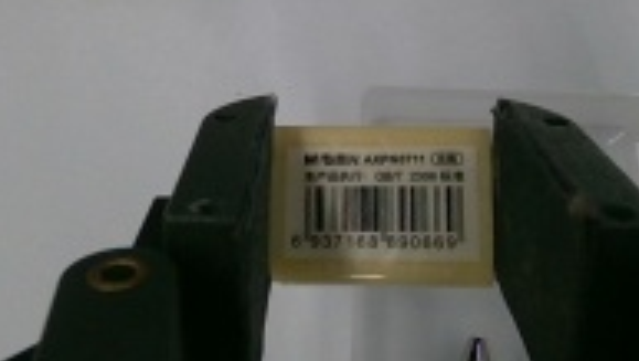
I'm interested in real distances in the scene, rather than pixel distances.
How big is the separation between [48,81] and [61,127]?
15 mm

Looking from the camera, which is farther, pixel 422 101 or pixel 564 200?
pixel 422 101

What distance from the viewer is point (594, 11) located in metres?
0.20

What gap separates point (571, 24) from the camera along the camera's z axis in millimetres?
195

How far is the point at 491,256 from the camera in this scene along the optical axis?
0.09 m

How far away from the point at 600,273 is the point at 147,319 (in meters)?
0.04

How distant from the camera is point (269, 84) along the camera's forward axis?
7.76 inches

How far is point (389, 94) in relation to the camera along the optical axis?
19.4 centimetres

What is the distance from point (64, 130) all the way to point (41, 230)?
28mm

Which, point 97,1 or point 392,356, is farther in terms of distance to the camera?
point 97,1

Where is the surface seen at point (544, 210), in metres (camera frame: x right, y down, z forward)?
(0.024, 0.003, 0.078)

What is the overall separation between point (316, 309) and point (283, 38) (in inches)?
2.92

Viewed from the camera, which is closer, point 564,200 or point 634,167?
point 564,200

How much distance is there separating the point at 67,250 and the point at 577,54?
0.15 meters

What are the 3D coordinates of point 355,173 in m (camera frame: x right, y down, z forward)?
(0.004, -0.001, 0.089)

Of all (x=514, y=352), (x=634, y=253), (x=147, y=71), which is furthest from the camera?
(x=147, y=71)

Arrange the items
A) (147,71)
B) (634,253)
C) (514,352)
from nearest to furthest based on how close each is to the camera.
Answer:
(634,253), (514,352), (147,71)

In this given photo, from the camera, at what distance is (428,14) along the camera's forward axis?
0.651ft

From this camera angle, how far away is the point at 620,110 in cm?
18.9

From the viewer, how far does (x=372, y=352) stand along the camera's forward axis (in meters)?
0.18

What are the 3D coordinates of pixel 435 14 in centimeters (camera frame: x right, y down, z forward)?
(3.2, -4.7, 19.8)

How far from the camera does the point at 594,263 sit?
0.07 m
